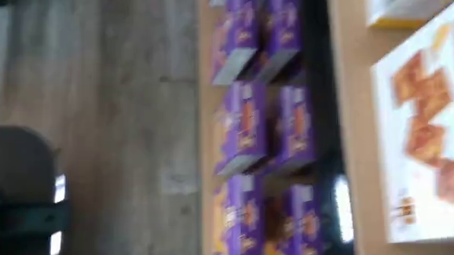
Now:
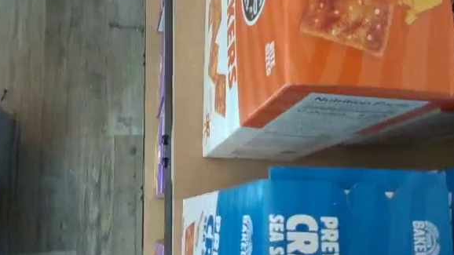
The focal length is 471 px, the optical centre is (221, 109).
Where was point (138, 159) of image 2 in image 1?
[192, 220]
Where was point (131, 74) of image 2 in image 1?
[183, 130]
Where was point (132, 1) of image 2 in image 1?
[182, 56]
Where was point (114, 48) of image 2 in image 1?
[165, 103]
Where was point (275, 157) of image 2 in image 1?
out of view
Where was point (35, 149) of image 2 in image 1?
[87, 210]
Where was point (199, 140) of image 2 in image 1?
[385, 225]
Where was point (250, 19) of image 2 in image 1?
out of view
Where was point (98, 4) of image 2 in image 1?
[149, 59]
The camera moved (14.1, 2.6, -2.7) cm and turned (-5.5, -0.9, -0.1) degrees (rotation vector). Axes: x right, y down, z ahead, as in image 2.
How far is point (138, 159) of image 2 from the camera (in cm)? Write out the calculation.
Same point in image 1: (192, 220)
Lens distortion: small
Without the rotation = (192, 220) rotated by (5.5, 0.9, 0.1) degrees = (200, 173)
Disparity in x = 200 - 138 = 62 px
Pixels from centre = 200 - 221 = -21 px
Depth = (focal length · move right - pixels from centre · move ahead) / disparity = (471 · 14.1 - (-21) · (-2.7)) / 62 = (6641.1 - 56.7) / 62 = 6584.4 / 62 = 106.2 cm
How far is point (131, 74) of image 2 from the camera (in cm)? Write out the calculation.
Same point in image 1: (183, 130)
Lens distortion: small
Without the rotation = (183, 130) rotated by (5.5, 0.9, 0.1) degrees = (190, 85)
Disparity in x = 190 - 131 = 59 px
Pixels from centre = 190 - 221 = -31 px
Depth = (focal length · move right - pixels from centre · move ahead) / disparity = (471 · 14.1 - (-31) · (-2.7)) / 59 = (6641.1 - 83.7) / 59 = 6557.4 / 59 = 111.1 cm
